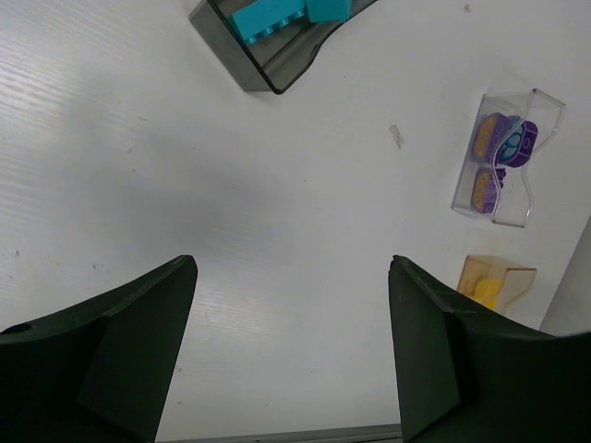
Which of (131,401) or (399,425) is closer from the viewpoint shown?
(131,401)

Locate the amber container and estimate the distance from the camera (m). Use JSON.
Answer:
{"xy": [480, 269], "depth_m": 0.563}

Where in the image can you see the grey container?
(263, 69)

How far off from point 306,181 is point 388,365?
1.017 ft

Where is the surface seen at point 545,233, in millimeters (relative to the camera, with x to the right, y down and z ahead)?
(442, 16, 636)

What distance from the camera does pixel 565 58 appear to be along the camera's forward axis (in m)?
0.527

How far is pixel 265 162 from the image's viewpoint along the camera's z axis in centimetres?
33.9

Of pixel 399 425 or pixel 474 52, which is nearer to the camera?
pixel 474 52

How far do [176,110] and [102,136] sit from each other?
5.9cm

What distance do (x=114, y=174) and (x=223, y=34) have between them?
0.133m

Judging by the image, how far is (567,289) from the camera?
764mm

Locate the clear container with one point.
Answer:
[507, 210]

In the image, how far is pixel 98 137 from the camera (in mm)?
268

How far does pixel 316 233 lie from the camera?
1.279 ft

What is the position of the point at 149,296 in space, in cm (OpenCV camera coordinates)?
(-4.2, 2.1, 10.4)

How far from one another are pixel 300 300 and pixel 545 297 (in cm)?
57.1

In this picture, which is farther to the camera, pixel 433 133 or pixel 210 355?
pixel 433 133

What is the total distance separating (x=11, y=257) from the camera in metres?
0.261

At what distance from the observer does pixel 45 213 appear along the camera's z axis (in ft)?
0.866

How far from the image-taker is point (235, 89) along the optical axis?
308mm
